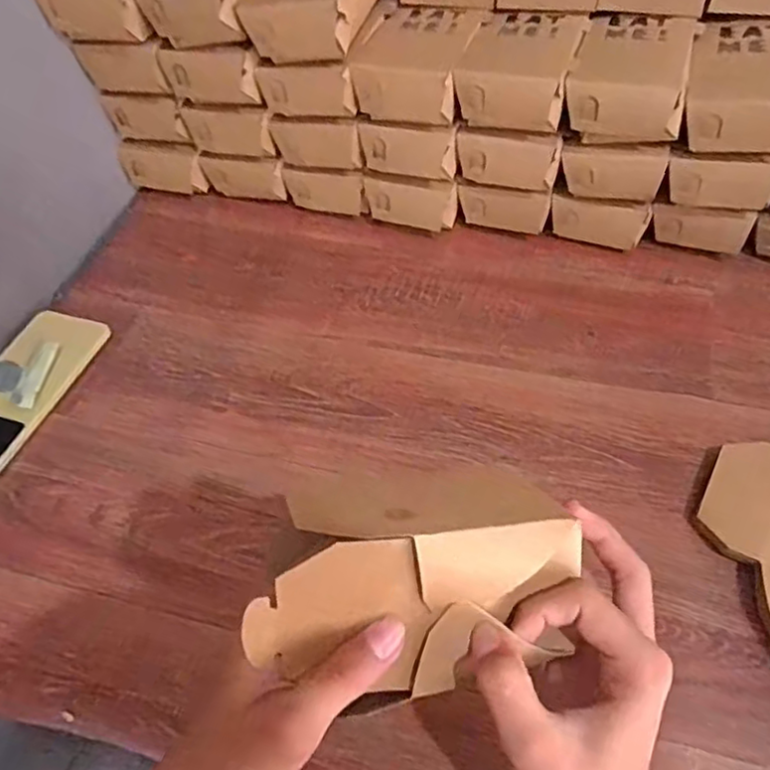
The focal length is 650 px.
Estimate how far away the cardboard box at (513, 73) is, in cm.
57.5
